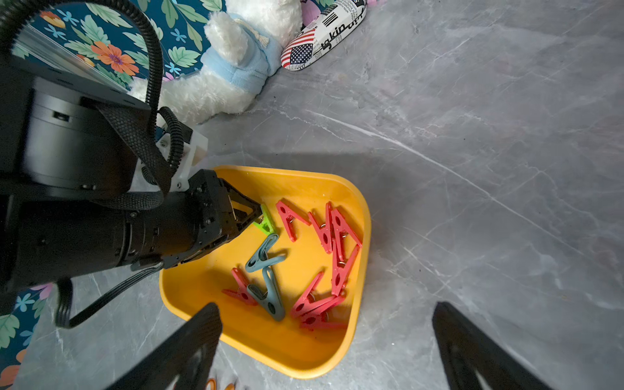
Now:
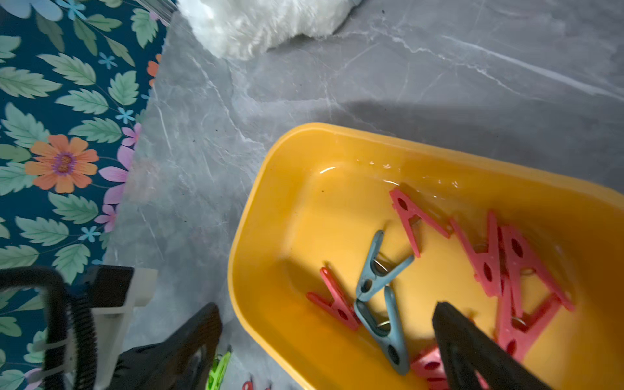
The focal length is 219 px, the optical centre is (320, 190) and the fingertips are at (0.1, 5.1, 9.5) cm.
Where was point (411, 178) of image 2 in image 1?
[288, 193]
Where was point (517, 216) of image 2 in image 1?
[339, 204]
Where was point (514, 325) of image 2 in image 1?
[338, 265]
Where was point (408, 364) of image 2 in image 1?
[284, 311]
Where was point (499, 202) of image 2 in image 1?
[331, 198]
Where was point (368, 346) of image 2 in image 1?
[262, 311]
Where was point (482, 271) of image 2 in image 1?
[323, 238]
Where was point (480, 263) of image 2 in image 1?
[322, 234]
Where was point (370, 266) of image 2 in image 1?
[258, 255]
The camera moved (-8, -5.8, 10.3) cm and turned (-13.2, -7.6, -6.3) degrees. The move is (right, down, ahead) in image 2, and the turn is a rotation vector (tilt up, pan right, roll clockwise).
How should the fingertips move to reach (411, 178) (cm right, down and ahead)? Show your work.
In image 1: (288, 193)
Lens distortion: small
Corrected for the turn = (288, 193) rotated by (13.2, 7.6, 6.3) degrees = (320, 140)
Parallax in x = 320 - 411 = -91 px
Pixels from centre = 320 - 320 = 0 px
Depth = (focal length * move right - pixels from centre * move ahead) / parallax = (219 * (-8) - 0 * 10.3) / (-91) = (-1752 - 0) / (-91) = -1752 / (-91) = 19.3 cm
Right of the camera ≈ 7.9 cm
Down from the camera ≈ -0.9 cm
From the fingertips = (right, down, depth) - fingertips = (7.9, -0.9, 19.3) - (0.1, 5.1, 9.5) = (7.8, -6.0, 9.8) cm
If I closed now, would that point be between the fingertips? no
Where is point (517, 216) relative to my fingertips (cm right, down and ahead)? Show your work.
In image 1: (339, 204)
Lens distortion: small
Corrected for the turn = (339, 204) rotated by (13.2, 7.6, 6.3) degrees = (370, 157)
Parallax in x = 370 - 517 = -147 px
Pixels from centre = 370 - 320 = 50 px
Depth = (focal length * move right - pixels from centre * move ahead) / parallax = (219 * (-8) - 50 * 10.3) / (-147) = (-1752 - 515) / (-147) = -2267 / (-147) = 15.4 cm
Right of the camera = (x - centre x) * depth / focal length = (517 - 320) * 15.4 / 219 = 13.9 cm
Down from the camera = (y - centre y) * depth / focal length = (216 - 190) * 15.4 / 219 = 1.8 cm
From the fingertips = (right, down, depth) - fingertips = (13.9, 1.8, 15.4) - (0.1, 5.1, 9.5) = (13.8, -3.3, 5.9) cm
If I closed now, would that point be between the fingertips? no
